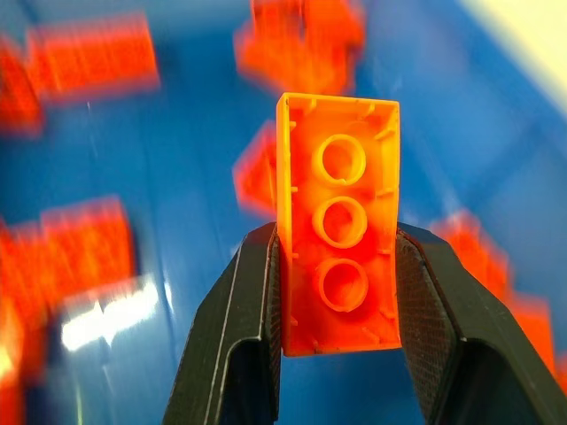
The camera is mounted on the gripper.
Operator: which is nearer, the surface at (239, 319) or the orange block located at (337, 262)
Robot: The surface at (239, 319)
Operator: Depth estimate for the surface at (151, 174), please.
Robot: 17.5 cm
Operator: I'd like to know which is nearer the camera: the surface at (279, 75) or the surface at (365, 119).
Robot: The surface at (365, 119)
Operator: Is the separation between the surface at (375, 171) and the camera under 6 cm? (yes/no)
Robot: No
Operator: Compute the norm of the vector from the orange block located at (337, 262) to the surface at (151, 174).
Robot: 12.3 cm
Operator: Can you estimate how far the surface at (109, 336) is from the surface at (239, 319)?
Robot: 9.6 cm
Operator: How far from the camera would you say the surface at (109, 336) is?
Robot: 13.2 cm
